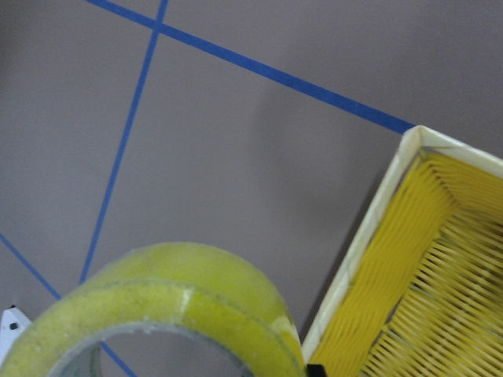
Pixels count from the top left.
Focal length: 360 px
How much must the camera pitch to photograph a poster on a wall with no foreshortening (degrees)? 60°.
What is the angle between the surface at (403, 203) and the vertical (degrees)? 35°.
